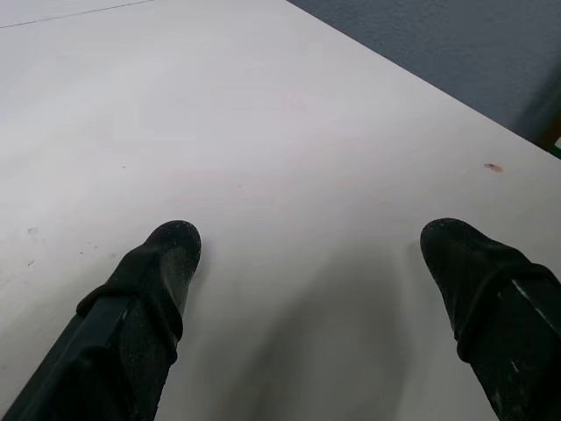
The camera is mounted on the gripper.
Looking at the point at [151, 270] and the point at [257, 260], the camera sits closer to the point at [151, 270].
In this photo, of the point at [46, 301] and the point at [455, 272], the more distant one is the point at [46, 301].
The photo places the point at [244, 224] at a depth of 132 mm.
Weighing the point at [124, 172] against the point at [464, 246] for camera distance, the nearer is the point at [464, 246].
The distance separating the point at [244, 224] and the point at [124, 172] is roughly 58 mm.
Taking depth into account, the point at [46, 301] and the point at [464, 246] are 120 mm apart.
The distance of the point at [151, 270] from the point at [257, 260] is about 54 mm.
